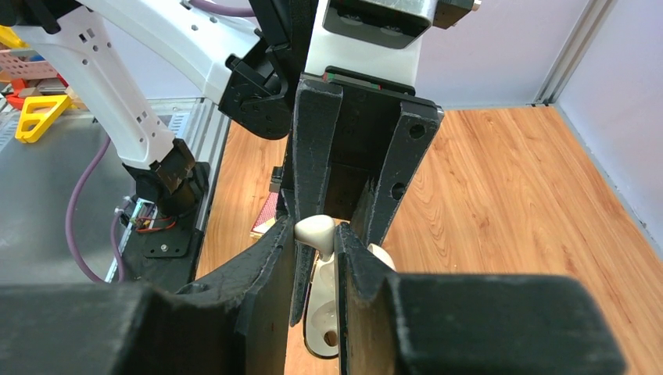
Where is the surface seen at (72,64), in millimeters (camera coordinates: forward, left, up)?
(343, 265, 125)

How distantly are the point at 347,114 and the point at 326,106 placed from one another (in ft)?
0.066

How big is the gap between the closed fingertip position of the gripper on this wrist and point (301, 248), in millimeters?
28

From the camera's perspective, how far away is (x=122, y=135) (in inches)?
16.59

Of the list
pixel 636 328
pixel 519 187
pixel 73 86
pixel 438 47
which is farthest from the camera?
pixel 438 47

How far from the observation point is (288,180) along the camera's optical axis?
202 mm

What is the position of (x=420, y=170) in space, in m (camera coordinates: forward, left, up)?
(0.627, -0.172, 0.028)

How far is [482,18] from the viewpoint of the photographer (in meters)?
0.644

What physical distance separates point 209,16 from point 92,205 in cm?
49.5

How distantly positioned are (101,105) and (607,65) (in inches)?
32.45

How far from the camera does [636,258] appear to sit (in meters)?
0.506

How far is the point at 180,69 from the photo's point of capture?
28.3cm

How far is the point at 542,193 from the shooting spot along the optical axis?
23.09 inches

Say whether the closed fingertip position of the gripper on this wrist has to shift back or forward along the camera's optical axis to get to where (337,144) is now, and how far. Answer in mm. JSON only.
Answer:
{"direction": "forward", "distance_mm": 39}

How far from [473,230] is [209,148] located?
20.47 inches

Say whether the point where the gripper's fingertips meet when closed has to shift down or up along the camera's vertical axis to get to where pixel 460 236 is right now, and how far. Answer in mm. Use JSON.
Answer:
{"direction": "down", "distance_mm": 64}

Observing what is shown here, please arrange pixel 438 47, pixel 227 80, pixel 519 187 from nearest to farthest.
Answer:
pixel 227 80 → pixel 519 187 → pixel 438 47

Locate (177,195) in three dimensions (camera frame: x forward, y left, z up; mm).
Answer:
(532, 239, -16)

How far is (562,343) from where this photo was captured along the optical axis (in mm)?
30

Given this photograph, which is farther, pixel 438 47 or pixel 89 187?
pixel 438 47

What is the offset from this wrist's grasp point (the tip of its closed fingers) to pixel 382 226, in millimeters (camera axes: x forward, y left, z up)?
(26, -34, -3)

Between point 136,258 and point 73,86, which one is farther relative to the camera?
point 136,258

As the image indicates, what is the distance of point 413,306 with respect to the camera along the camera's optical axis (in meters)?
0.033

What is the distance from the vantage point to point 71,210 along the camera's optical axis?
40.0 centimetres

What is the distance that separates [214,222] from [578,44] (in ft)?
2.568

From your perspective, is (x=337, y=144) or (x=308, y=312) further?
(x=337, y=144)

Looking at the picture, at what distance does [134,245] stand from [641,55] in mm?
891
